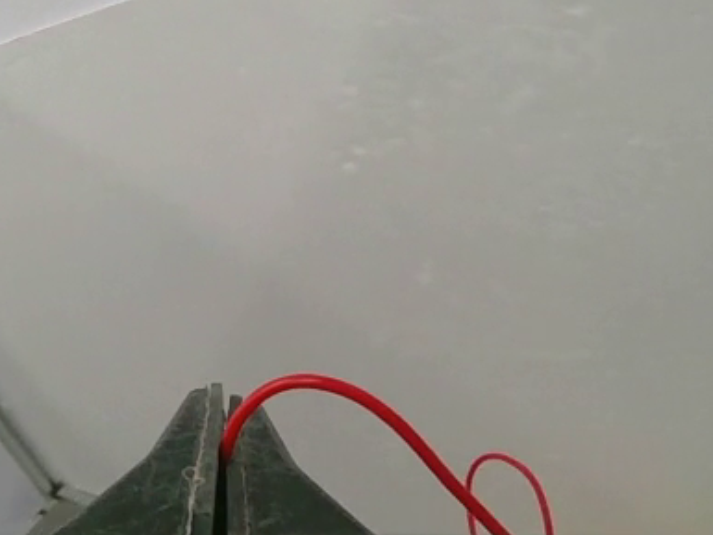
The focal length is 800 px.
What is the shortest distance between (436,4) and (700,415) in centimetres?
25.4

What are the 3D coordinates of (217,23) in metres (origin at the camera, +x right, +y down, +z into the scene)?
(-0.080, -0.138, 0.454)

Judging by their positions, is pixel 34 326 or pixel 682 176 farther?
pixel 34 326

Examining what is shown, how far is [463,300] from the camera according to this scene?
1.592 ft

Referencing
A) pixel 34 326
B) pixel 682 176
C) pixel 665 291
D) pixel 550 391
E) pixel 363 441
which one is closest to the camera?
pixel 682 176

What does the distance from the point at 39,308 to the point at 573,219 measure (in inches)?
23.37

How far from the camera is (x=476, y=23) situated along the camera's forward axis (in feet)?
1.233

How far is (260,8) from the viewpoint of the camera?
0.433 meters

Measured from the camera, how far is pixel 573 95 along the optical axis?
0.374 meters

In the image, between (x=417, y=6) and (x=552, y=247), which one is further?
(x=552, y=247)

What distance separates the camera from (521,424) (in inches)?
20.66

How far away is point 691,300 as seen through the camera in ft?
1.335

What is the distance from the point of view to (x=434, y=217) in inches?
18.02

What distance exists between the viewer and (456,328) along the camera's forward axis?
50.2 cm

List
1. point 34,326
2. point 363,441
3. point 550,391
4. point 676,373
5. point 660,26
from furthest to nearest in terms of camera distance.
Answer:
point 34,326
point 363,441
point 550,391
point 676,373
point 660,26

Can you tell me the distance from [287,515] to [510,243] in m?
0.367

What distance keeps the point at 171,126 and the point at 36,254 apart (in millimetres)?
289

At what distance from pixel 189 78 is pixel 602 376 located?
0.298 metres

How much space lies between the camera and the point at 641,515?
51.7 centimetres

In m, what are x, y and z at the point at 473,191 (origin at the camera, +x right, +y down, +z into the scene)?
(0.058, -0.039, 0.433)

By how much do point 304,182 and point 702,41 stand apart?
23.3 centimetres

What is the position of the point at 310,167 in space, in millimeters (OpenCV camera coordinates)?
(-29, -59, 484)

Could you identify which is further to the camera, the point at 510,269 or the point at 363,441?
the point at 363,441
